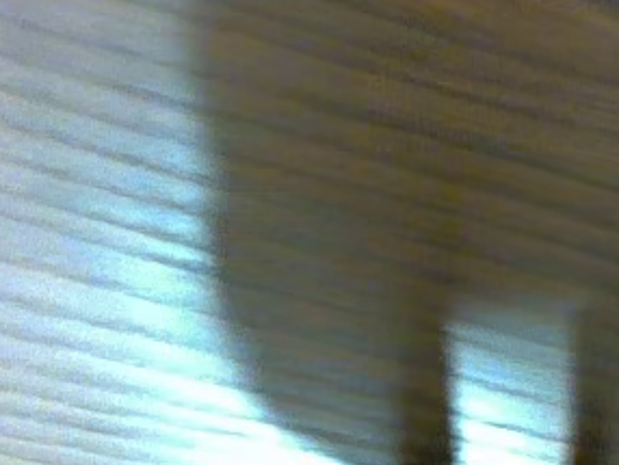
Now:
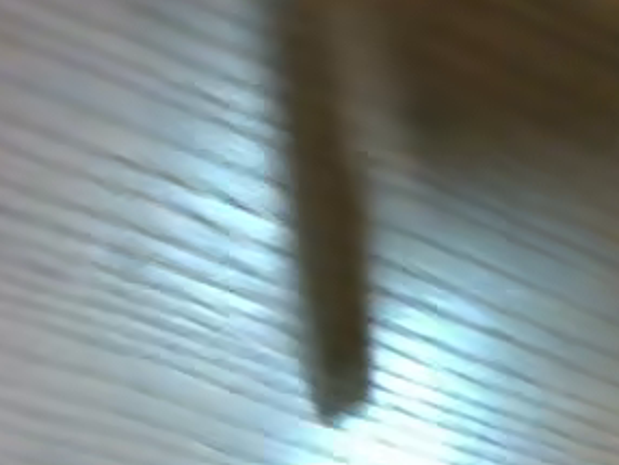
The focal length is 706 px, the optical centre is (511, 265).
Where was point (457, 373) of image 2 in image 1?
out of view
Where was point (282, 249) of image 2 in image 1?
out of view
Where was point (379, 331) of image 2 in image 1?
out of view
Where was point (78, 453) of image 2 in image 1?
out of view
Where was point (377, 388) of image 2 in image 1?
out of view
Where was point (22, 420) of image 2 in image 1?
out of view
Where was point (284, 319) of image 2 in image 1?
out of view
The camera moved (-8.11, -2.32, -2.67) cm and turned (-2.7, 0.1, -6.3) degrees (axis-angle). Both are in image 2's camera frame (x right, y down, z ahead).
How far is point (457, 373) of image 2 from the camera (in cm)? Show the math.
Match in image 1: out of view, so can't triangulate
Depth by eye ~ 10.2 cm
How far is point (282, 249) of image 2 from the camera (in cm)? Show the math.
Match in image 1: out of view, so can't triangulate
Depth by eye ~ 9.2 cm
